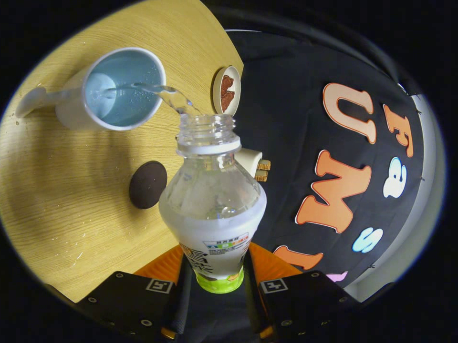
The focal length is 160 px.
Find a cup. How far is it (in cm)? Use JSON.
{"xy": [109, 118], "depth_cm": 14.4}
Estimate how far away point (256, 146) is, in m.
0.615
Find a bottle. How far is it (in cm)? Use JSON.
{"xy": [213, 196], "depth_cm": 7.4}
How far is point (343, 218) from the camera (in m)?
0.507
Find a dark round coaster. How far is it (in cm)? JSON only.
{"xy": [150, 177], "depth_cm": 29.8}
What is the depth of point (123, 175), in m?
0.232
